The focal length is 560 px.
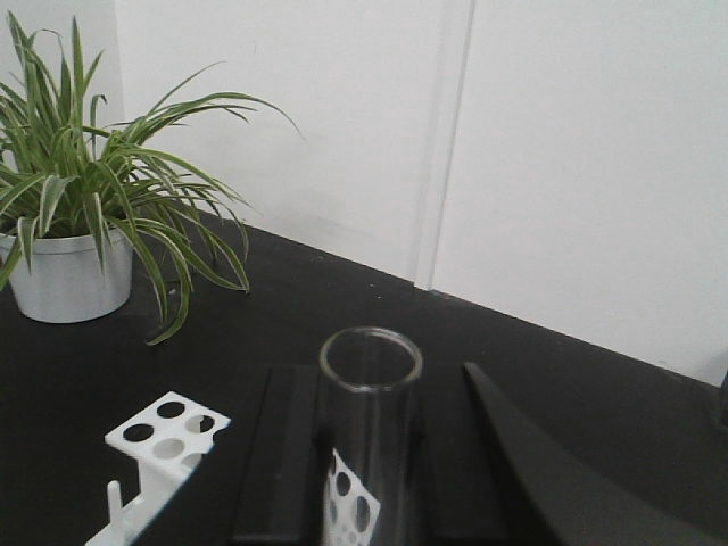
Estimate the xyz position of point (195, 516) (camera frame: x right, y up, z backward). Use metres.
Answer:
(-0.022, -0.033, -0.073)

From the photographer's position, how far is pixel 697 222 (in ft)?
2.32

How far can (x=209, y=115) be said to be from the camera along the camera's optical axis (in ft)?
3.53

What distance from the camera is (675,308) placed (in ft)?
2.47

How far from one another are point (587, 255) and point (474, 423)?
75.4cm

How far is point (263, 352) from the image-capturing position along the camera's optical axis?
0.73m

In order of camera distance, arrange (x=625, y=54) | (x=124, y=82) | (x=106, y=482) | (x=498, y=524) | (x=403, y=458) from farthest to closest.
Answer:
(x=124, y=82) → (x=625, y=54) → (x=106, y=482) → (x=403, y=458) → (x=498, y=524)

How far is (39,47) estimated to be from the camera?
1.02 m

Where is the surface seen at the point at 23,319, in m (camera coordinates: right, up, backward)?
(-0.451, -0.082, -0.748)

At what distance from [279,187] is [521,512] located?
1001 millimetres

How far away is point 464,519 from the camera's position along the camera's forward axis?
7.7cm

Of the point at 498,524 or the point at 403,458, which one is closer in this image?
the point at 498,524

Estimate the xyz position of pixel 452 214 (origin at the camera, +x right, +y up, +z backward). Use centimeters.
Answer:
(13.7, 6.6, -87.8)

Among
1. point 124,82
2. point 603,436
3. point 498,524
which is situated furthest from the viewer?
point 124,82

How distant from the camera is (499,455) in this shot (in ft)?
0.27

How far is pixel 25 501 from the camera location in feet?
1.62

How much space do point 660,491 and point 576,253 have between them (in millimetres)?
331

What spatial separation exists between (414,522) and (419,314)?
2.564ft

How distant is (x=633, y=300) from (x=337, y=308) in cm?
41.7

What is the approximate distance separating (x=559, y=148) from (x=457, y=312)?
0.931 feet

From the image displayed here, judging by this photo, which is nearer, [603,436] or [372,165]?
[603,436]

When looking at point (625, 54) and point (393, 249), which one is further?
point (393, 249)

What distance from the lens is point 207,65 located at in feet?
3.43
